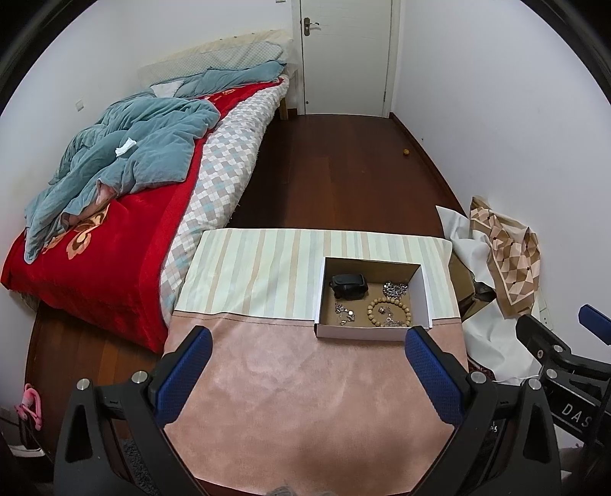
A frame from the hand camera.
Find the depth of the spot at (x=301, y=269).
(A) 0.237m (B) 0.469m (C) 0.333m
B
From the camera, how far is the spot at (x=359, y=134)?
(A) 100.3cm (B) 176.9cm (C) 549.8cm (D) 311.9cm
B
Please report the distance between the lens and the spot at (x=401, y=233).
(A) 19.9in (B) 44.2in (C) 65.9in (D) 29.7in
B
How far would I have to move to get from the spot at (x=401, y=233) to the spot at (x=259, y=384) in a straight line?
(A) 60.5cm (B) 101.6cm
B
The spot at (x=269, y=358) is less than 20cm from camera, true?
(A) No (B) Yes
A
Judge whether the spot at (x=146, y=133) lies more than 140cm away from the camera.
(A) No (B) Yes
A
